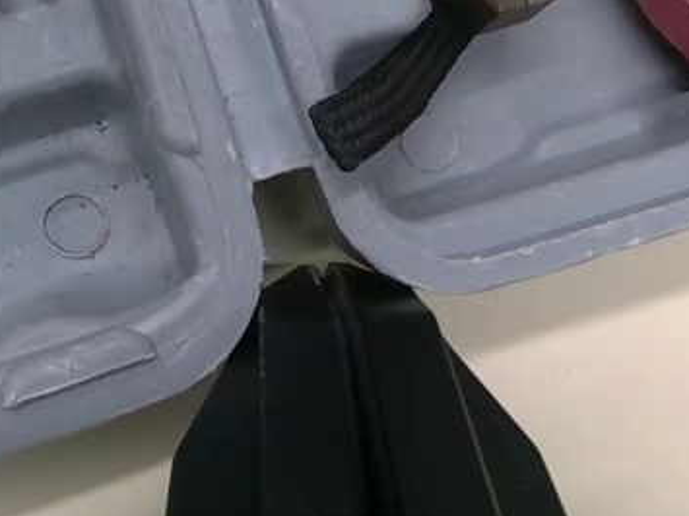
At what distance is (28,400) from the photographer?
0.074m

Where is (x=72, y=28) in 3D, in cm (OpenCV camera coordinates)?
(-3.0, -2.6, 8.1)

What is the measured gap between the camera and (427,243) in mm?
87

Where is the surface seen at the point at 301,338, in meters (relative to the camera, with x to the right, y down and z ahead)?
(-0.004, 0.008, 0.078)

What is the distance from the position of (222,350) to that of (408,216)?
0.098 feet

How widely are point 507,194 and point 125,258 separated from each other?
0.046 m

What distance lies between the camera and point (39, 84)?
0.081 meters

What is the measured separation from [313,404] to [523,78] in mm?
60

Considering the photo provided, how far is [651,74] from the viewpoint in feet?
0.359

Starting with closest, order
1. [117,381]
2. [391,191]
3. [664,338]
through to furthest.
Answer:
1. [117,381]
2. [391,191]
3. [664,338]

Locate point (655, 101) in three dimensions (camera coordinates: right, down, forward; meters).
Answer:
(0.042, -0.021, 0.107)

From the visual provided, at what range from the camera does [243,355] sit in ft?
0.264

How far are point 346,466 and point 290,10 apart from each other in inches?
1.94

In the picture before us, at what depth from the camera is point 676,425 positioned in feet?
0.398

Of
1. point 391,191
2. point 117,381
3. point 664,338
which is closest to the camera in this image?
point 117,381

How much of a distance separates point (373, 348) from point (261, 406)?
13 mm

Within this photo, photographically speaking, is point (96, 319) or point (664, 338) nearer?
point (96, 319)

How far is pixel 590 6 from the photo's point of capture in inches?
4.28

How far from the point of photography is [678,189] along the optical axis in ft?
0.306

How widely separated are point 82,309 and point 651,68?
83 millimetres

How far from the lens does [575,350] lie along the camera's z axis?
0.117 meters

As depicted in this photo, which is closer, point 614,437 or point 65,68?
point 65,68

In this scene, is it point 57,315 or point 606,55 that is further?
point 606,55
